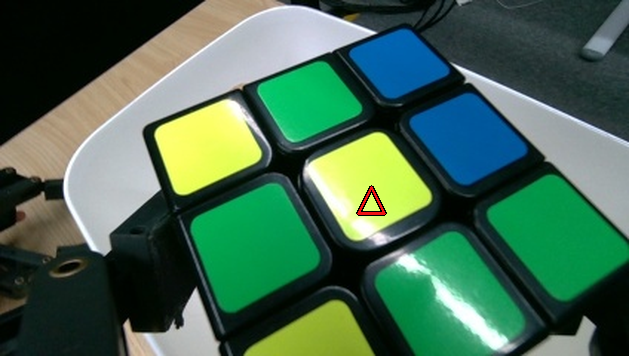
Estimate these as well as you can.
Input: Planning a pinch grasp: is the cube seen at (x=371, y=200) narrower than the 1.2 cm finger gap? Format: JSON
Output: {"answer": false}
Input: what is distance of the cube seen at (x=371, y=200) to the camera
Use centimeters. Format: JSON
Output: {"answer_cm": 6.6}
